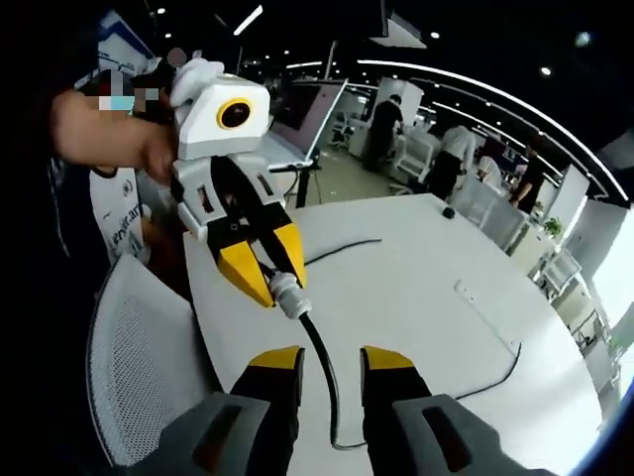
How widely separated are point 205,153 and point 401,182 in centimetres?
343.6

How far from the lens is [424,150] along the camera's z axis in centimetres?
236.7

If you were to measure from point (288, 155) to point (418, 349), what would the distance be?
553mm

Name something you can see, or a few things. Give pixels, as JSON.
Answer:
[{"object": "cable", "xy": [325, 364]}]

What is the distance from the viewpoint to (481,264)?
62.6 cm

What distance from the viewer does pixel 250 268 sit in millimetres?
127

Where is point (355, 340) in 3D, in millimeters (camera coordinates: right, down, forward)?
(51, 161, 332)

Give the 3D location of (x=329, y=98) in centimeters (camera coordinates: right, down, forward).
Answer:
(1.0, -37.3, 43.5)

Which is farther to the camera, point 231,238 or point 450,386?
point 450,386

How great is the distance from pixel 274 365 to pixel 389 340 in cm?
32.0

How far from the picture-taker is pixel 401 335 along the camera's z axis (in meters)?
0.354

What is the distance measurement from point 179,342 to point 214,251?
23.0 centimetres

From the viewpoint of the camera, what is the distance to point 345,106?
4.469 metres

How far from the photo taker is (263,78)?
11.720 feet

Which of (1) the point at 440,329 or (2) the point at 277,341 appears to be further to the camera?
(1) the point at 440,329

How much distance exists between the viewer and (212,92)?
0.288 ft

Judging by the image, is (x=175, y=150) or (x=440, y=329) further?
(x=440, y=329)

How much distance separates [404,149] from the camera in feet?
8.493
